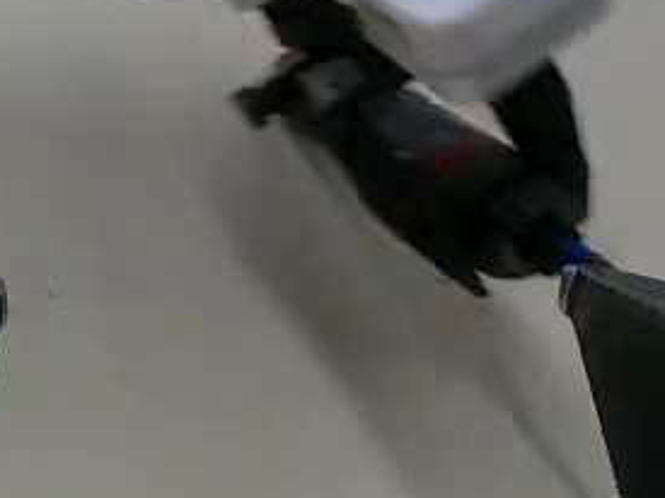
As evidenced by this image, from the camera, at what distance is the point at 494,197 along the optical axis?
275 millimetres

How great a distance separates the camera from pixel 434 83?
0.22 metres

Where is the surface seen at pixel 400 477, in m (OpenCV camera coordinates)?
(0.020, 0.072, 0.308)

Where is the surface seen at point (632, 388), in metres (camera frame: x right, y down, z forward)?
(0.027, 0.013, 0.093)

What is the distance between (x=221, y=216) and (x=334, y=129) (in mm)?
57

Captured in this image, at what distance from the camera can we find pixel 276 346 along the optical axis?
320 millimetres

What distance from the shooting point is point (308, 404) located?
31.2 cm

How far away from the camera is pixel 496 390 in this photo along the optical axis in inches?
13.33

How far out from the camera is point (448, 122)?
0.994ft

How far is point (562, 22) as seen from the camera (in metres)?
0.21

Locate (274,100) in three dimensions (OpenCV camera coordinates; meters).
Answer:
(-0.020, -0.050, 0.321)

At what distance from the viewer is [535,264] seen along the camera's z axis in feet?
0.90

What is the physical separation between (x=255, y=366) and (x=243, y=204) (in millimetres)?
65

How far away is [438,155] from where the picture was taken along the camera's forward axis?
289mm
